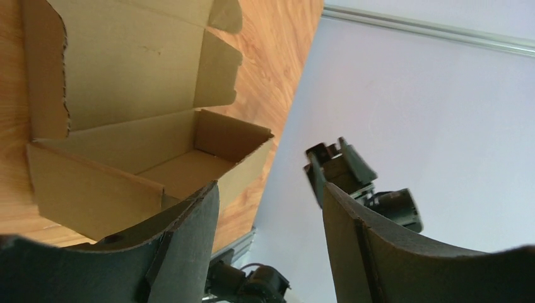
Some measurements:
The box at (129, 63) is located 6.1 inches from the end effector's fingertips.
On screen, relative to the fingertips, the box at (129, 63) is higher.
